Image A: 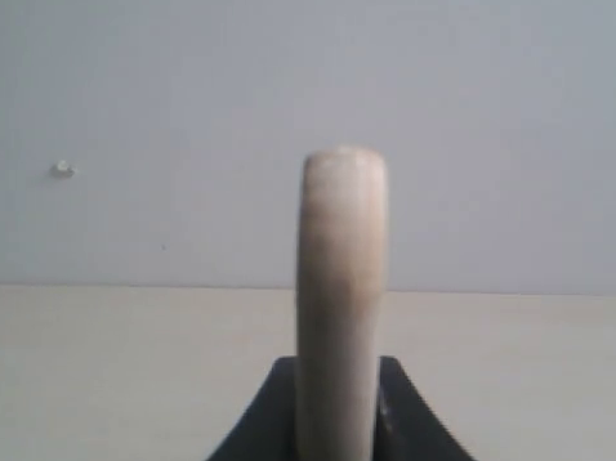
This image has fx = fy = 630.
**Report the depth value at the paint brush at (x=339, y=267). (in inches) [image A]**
about 2.8 in

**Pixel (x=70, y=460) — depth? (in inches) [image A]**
about 16.8 in

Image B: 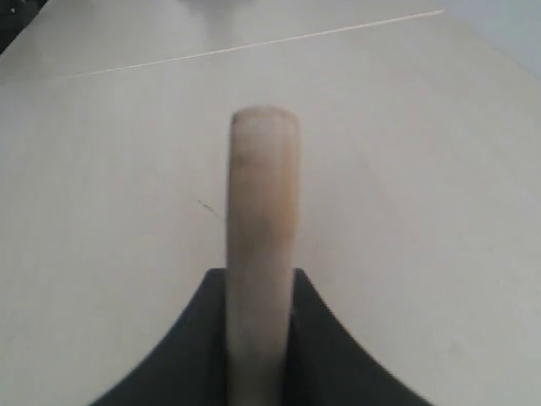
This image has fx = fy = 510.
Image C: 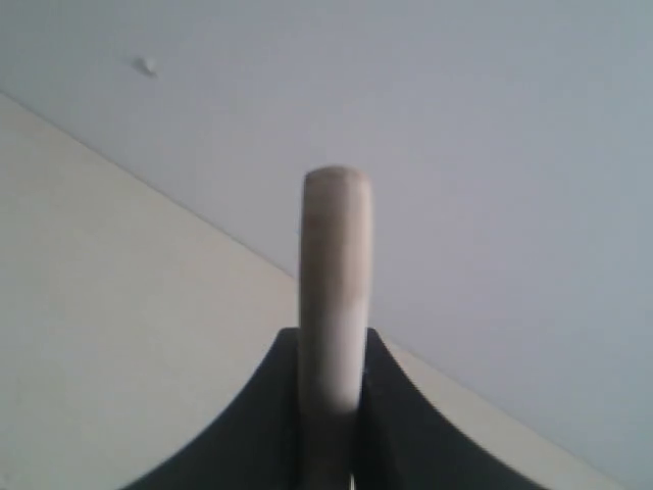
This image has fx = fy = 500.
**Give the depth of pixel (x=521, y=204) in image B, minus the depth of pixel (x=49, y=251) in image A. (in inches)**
-10.1 in

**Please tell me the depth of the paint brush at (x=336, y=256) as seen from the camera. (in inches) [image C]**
about 2.9 in

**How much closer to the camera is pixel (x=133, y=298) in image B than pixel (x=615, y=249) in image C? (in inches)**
5.9 in

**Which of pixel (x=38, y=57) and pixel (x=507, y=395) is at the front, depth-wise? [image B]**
pixel (x=507, y=395)

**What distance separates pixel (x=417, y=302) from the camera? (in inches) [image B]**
about 13.0 in

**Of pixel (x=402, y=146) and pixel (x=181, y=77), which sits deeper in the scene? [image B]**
pixel (x=181, y=77)

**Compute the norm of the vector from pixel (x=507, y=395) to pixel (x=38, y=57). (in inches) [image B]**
about 31.7 in

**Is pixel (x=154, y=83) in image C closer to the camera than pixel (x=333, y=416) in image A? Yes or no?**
no

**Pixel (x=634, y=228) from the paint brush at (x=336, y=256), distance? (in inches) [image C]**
about 20.5 in

